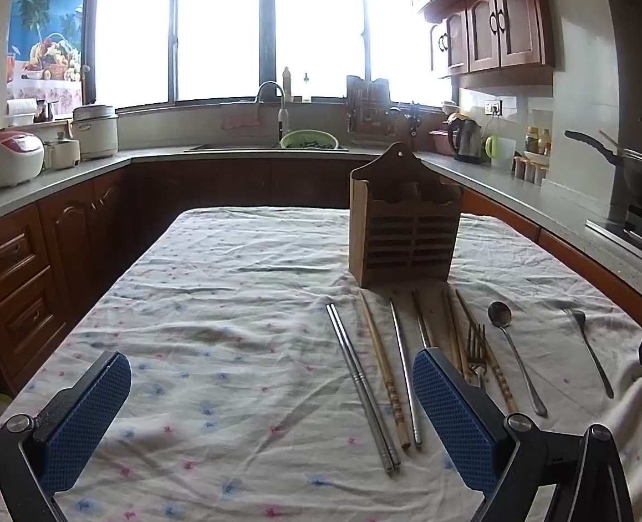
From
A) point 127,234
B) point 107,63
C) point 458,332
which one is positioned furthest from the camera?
point 107,63

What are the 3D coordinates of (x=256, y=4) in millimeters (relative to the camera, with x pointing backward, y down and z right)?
(-1814, -1732, -366)

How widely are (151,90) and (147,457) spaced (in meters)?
2.45

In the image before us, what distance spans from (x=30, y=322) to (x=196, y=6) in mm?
2211

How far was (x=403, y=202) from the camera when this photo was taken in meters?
0.42

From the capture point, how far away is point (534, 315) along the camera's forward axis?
0.39m

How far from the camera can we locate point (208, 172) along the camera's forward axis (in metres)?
1.51

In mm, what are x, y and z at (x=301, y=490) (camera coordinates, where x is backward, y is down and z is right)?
(-186, 148, -7)

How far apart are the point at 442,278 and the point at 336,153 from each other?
116.1 cm

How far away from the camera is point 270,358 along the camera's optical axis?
12.26 inches

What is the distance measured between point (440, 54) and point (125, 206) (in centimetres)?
196.0

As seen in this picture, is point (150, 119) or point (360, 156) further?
point (150, 119)

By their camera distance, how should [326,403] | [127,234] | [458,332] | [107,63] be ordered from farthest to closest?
[107,63]
[127,234]
[458,332]
[326,403]

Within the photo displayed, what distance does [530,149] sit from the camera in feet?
4.29

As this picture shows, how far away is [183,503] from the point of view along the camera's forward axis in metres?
0.16

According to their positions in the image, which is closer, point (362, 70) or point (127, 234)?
point (127, 234)

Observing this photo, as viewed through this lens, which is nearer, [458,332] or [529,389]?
[529,389]

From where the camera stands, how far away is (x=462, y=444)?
0.248 ft

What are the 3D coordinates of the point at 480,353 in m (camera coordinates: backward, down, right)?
(-0.324, 0.096, 0.171)

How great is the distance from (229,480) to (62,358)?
8.57 inches

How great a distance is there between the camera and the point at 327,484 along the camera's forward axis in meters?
0.19

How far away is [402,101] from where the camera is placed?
211.4cm

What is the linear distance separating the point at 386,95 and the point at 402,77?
0.42 metres
